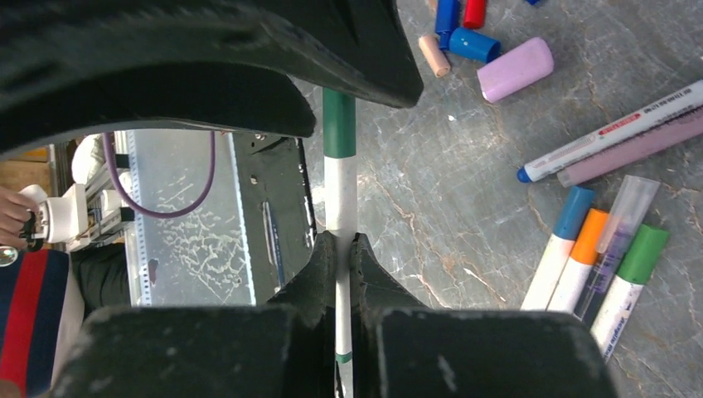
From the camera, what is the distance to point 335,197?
0.14 meters

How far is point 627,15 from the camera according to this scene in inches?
7.49

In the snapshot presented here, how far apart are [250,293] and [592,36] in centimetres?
40.4

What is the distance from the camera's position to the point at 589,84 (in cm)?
20.2

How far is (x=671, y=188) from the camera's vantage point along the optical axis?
0.592ft

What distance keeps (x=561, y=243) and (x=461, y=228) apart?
66 millimetres

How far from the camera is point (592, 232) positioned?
0.20 metres

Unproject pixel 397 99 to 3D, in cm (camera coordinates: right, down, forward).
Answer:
(1.5, -3.2, 11.4)

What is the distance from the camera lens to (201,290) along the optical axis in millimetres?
517

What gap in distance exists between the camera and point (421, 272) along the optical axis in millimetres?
279

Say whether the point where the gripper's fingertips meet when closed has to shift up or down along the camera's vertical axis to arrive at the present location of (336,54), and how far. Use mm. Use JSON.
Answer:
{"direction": "up", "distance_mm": 53}

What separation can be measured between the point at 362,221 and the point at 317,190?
0.07m

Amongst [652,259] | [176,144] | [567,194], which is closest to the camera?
[652,259]

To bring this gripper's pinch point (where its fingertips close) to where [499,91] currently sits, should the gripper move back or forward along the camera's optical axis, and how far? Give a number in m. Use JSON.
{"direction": "forward", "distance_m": 0.071}

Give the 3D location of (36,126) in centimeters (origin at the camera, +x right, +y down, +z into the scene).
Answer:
(-7.9, -1.9, 9.0)

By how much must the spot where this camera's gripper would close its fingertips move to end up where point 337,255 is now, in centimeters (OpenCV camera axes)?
(-0.2, 0.1, -3.5)

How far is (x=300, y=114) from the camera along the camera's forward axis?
0.522 ft

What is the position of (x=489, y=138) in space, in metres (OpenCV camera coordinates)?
(0.094, -0.042, 0.241)

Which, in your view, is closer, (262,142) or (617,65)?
(617,65)

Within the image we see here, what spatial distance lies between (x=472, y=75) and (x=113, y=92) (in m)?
0.22

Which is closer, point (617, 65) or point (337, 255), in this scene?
point (337, 255)

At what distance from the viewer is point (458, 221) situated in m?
0.26

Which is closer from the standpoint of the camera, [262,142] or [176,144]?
[262,142]

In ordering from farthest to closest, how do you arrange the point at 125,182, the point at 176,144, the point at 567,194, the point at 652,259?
the point at 125,182 → the point at 176,144 → the point at 567,194 → the point at 652,259

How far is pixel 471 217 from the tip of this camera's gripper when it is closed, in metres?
0.13

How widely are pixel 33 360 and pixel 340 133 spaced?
3.319 ft
